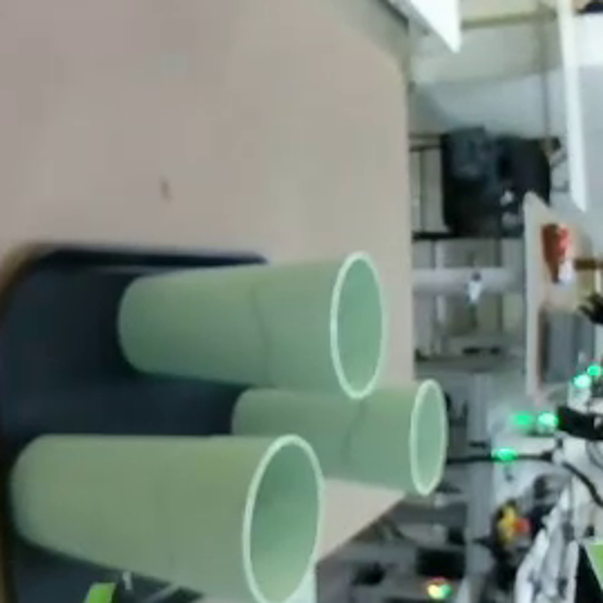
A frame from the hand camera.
Side to side, the width of the cup at (x=217, y=514) is about 7.3 cm.
Measured from the camera, the cup at (x=217, y=514) is 36.5 cm away.
